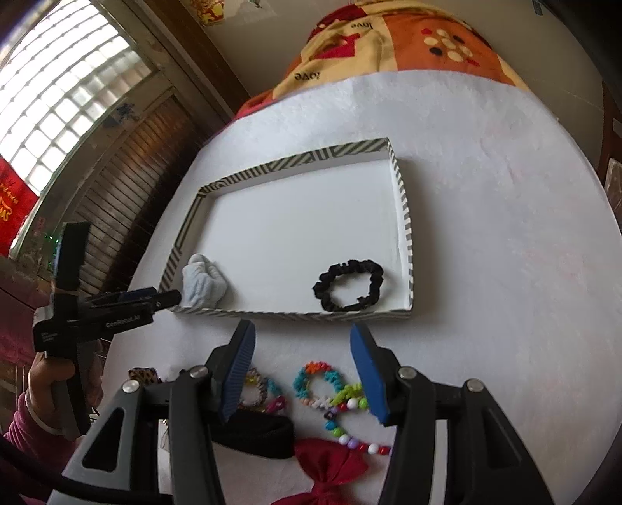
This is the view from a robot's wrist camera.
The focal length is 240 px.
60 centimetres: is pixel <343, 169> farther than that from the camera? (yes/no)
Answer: No
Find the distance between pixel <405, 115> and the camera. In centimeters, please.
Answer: 27.8 centimetres
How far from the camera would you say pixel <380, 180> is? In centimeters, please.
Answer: 27.7 centimetres
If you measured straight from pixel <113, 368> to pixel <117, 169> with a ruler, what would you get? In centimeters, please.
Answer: 46.8 centimetres
